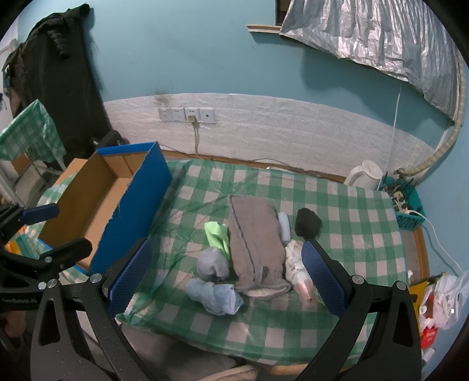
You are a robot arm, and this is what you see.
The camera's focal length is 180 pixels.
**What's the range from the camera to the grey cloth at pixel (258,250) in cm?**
From the viewpoint of this photo, the grey cloth at pixel (258,250) is 29.0 centimetres away.

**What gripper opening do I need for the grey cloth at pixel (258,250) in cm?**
For the grey cloth at pixel (258,250), the width is 9.0 centimetres.

